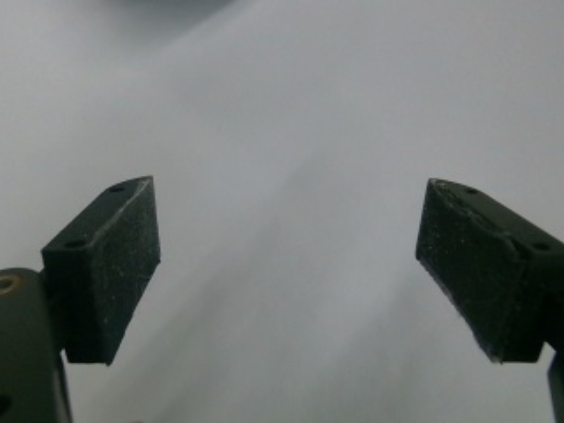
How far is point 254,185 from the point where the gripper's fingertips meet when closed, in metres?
0.065

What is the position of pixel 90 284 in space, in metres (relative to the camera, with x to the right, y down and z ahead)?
(-0.036, 0.014, 0.071)

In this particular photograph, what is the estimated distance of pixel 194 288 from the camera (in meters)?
0.152

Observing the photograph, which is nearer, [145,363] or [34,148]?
[145,363]

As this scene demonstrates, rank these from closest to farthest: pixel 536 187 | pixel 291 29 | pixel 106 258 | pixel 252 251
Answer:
pixel 106 258 < pixel 252 251 < pixel 536 187 < pixel 291 29

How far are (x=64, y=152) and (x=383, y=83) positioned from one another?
0.160m

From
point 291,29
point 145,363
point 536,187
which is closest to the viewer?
point 145,363

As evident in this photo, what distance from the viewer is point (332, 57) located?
0.671ft

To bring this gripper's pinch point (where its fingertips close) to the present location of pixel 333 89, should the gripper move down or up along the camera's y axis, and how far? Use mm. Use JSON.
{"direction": "up", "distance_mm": 58}

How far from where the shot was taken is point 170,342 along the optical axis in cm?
14.3

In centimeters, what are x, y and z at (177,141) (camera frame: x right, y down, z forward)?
(-4.9, -3.3, 17.7)

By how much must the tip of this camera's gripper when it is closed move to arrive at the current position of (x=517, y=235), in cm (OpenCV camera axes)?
(4.7, 0.9, -3.0)

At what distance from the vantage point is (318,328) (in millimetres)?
150

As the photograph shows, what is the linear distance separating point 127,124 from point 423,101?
0.485ft

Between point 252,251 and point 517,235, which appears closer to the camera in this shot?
point 517,235

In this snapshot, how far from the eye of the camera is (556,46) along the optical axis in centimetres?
22.1

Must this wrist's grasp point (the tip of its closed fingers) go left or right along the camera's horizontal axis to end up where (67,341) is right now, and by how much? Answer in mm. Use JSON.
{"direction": "left", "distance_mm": 42}

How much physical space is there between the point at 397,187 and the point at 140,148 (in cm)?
12.0

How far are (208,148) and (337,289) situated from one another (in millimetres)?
86

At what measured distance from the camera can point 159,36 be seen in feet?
0.659

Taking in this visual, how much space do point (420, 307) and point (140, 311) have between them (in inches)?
4.39

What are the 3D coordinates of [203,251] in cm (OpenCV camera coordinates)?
(-3.3, 1.7, 15.8)

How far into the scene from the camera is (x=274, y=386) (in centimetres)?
14.1

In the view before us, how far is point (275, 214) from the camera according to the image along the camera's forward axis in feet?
0.549

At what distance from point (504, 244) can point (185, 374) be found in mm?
114

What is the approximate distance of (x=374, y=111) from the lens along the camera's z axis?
19.3 centimetres

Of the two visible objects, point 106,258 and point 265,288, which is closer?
point 106,258
